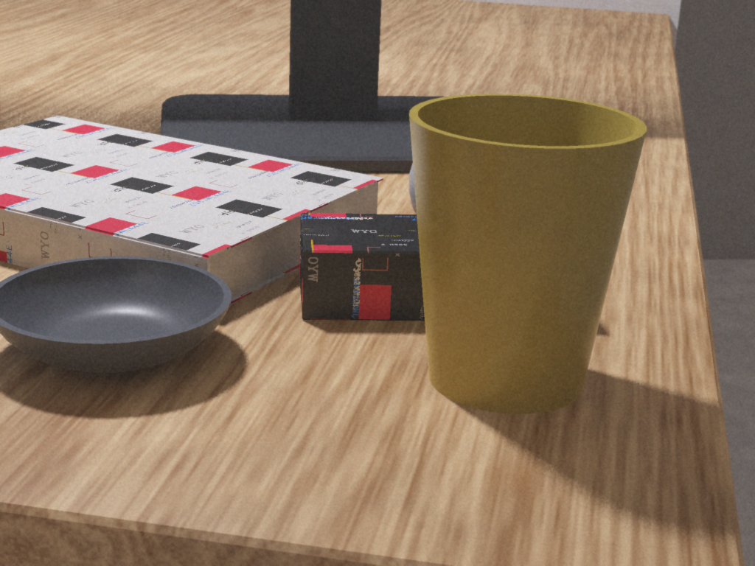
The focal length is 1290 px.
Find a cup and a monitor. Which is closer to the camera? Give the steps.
Cup: at (517, 241), depth ≈ 42.6 cm
Monitor: at (319, 99), depth ≈ 82.0 cm
Compare the depths: 42.6 < 82.0
Closer to the camera: cup
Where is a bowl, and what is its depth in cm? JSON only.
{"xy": [110, 312], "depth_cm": 51.8}
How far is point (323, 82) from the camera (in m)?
0.816
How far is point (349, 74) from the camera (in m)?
0.817
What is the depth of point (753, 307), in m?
2.776
